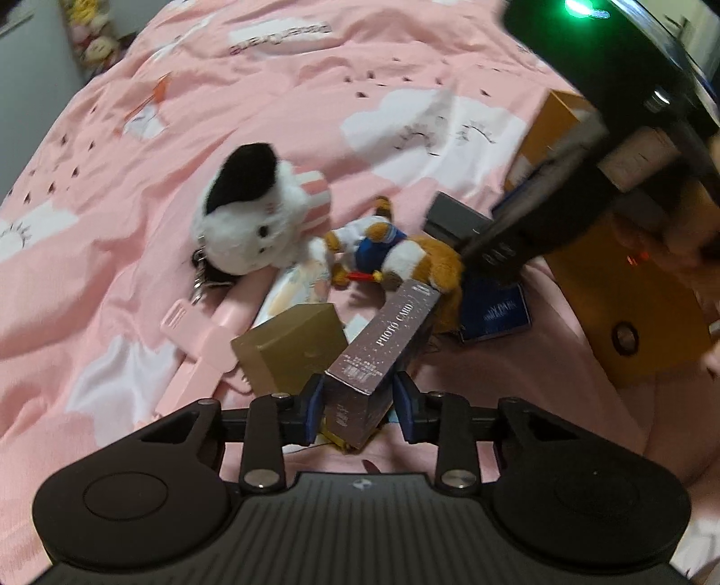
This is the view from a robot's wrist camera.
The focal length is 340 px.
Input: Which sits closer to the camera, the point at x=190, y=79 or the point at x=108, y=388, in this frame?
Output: the point at x=108, y=388
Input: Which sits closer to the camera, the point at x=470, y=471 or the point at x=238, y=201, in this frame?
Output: the point at x=470, y=471
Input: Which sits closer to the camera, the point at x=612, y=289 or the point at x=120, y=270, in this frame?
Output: the point at x=612, y=289
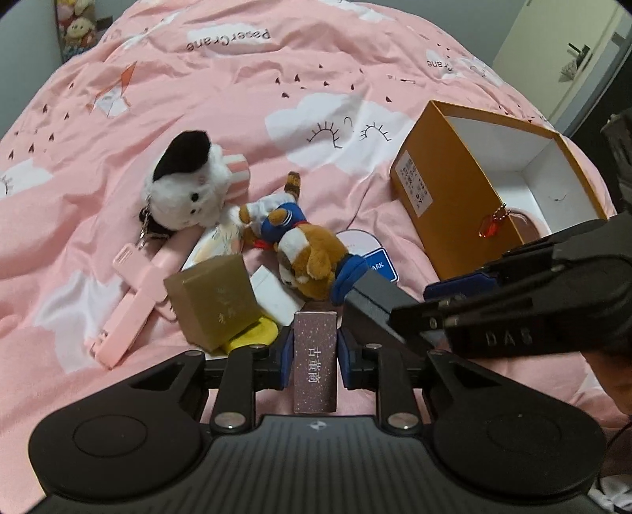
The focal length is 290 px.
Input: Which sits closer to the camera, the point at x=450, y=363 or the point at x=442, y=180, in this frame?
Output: the point at x=450, y=363
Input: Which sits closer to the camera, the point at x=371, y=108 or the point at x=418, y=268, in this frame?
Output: the point at x=418, y=268
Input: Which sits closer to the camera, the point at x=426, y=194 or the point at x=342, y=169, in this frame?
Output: the point at x=426, y=194
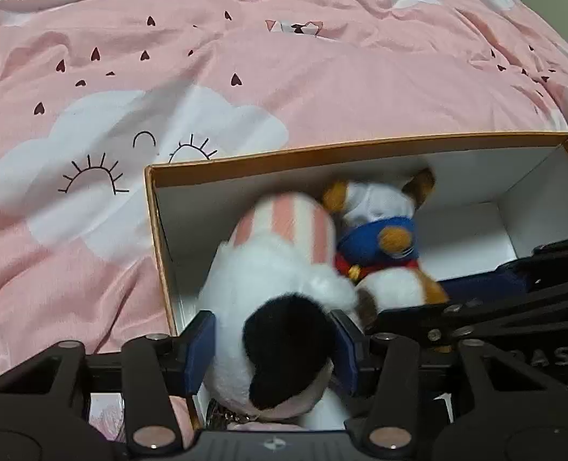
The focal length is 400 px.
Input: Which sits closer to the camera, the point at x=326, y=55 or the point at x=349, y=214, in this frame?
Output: the point at x=349, y=214
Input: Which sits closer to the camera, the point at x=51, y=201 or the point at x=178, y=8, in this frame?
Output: the point at x=51, y=201
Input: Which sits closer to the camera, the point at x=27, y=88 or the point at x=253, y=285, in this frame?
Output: the point at x=253, y=285
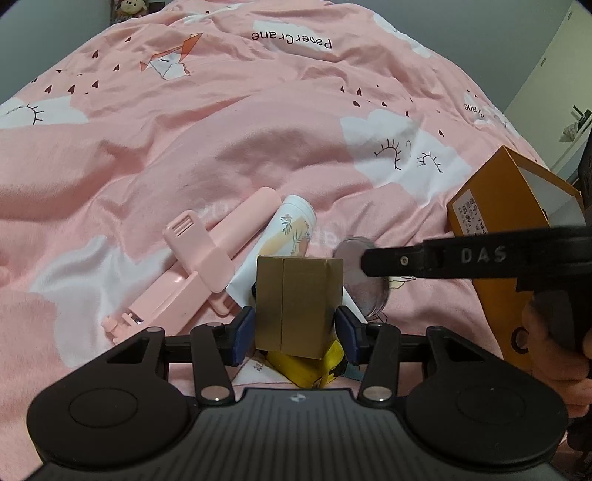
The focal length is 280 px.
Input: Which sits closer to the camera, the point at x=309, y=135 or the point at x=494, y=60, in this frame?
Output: the point at x=309, y=135
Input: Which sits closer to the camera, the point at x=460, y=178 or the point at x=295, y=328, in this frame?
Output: the point at x=295, y=328
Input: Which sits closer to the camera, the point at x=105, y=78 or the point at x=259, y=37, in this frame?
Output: the point at x=105, y=78
